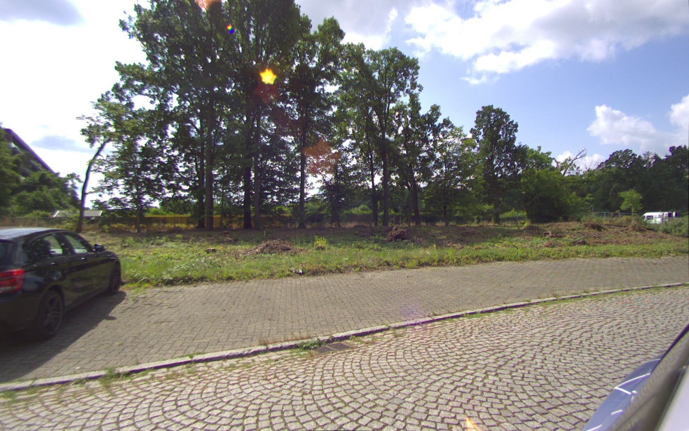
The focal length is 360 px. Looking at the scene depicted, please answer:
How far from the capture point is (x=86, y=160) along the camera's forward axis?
3279 cm

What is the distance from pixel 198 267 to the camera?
9947 mm

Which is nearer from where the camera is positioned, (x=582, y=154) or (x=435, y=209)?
(x=435, y=209)

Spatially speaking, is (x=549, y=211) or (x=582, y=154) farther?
(x=582, y=154)

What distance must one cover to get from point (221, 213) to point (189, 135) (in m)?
9.55

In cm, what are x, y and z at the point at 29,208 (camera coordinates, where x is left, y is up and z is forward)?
(4764, 49, 5476)

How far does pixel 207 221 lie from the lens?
3651 cm

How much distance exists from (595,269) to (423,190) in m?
46.6

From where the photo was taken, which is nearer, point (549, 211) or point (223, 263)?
point (223, 263)

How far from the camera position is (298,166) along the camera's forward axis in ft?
143

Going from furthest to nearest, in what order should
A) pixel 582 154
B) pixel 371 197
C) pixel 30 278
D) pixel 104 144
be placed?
1. pixel 582 154
2. pixel 371 197
3. pixel 104 144
4. pixel 30 278

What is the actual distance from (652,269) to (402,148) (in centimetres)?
4688

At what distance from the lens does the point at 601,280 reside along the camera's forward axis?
9056mm

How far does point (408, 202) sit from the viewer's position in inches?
1964

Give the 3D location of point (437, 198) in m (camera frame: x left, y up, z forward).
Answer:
(-14.98, 1.97, 54.56)

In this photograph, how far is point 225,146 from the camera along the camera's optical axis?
36.9 meters

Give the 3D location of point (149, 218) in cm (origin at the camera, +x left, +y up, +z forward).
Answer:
(1889, -68, 3532)

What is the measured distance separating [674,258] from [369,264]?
11.6 m

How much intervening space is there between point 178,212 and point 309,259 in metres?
48.1

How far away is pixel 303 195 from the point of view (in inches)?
1663

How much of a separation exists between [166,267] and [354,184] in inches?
1577

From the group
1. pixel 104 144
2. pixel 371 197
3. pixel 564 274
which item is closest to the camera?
pixel 564 274

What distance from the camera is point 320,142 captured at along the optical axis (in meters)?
44.8
